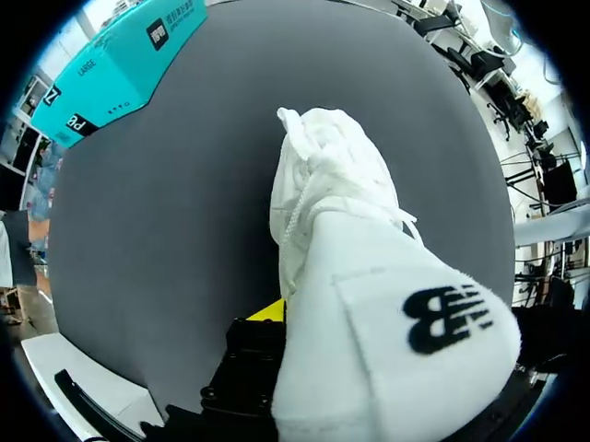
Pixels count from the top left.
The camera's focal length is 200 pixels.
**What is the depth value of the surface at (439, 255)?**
183 mm

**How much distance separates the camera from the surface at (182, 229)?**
169 mm

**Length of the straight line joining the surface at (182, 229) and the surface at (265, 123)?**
140 mm

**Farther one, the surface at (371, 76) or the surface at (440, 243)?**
the surface at (371, 76)

